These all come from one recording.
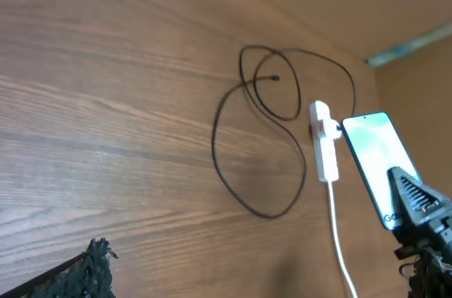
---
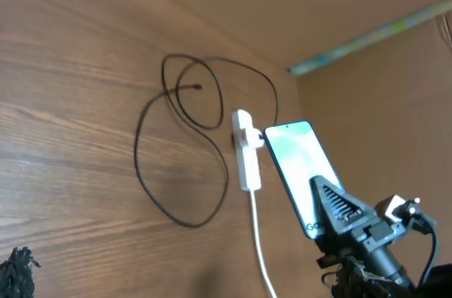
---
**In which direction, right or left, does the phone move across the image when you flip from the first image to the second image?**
left

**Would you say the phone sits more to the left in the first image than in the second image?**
no

